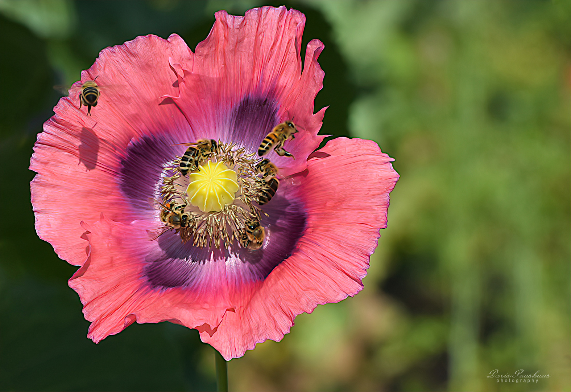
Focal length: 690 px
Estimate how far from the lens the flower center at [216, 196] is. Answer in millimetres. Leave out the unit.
194
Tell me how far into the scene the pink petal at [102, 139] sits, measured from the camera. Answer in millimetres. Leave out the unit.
185
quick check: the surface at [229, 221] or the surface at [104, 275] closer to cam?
surface at [104, 275]
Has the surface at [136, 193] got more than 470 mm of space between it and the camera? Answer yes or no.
no
